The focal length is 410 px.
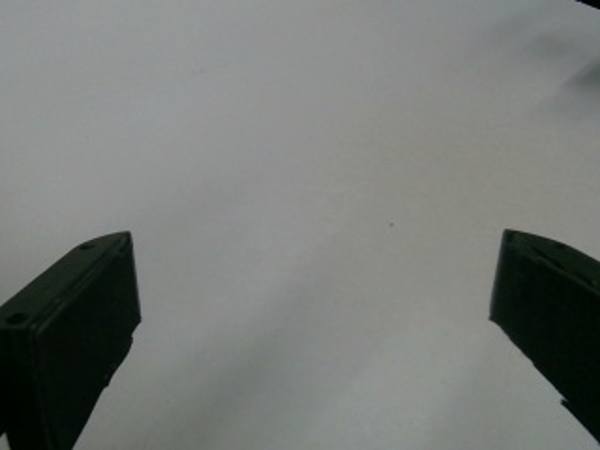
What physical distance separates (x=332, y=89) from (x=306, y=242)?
138 millimetres

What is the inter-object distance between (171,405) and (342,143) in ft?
0.567

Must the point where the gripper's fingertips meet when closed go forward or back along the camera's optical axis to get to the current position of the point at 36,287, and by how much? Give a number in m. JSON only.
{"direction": "back", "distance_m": 0.048}

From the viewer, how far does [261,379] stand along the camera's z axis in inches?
6.04

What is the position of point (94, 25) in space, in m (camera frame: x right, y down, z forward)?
(-0.156, -0.152, 0.297)

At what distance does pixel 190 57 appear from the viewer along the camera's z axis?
28.8cm

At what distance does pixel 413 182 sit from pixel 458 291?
0.231 ft

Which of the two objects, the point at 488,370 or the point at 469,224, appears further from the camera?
the point at 469,224

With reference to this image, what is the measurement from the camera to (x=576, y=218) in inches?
9.36

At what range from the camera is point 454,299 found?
7.52 inches

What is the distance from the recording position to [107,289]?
0.254 ft

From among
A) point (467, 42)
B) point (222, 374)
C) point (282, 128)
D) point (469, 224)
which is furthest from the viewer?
point (467, 42)

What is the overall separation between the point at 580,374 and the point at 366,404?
0.303 feet

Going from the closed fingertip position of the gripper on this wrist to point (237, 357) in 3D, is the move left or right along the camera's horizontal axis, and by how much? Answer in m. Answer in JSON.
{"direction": "left", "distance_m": 0.026}

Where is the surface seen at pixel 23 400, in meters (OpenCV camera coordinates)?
(-0.041, 0.026, 0.057)

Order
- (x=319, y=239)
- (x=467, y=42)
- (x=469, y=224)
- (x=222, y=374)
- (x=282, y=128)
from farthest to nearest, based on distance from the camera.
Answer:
1. (x=467, y=42)
2. (x=282, y=128)
3. (x=469, y=224)
4. (x=319, y=239)
5. (x=222, y=374)

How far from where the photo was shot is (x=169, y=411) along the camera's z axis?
141mm

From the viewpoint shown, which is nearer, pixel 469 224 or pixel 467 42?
pixel 469 224

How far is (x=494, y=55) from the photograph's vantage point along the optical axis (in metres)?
0.356

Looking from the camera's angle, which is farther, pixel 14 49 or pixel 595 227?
pixel 14 49

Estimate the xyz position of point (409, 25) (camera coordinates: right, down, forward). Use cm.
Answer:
(9.8, -18.0, 37.2)

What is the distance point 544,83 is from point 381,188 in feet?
0.671

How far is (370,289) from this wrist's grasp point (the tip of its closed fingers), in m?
0.081

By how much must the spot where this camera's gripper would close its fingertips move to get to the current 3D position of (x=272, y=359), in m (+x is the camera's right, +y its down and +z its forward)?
(-0.013, 0.045, 0.045)

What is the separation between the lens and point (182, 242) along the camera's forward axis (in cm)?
18.7

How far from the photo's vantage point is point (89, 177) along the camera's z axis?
0.666 feet

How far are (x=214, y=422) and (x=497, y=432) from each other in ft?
0.344
